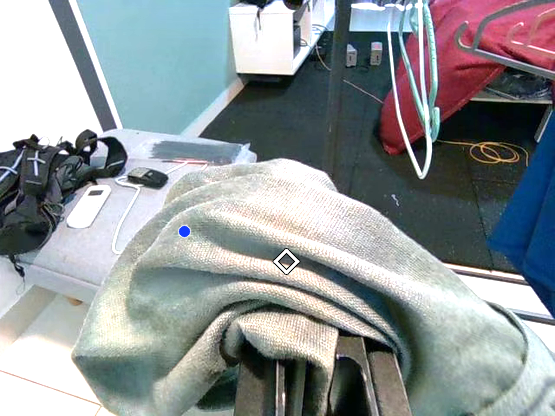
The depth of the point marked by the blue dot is 8.5 cm.
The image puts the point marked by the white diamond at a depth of 7.4 cm.
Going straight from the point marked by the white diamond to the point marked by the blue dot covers 2.7 cm.
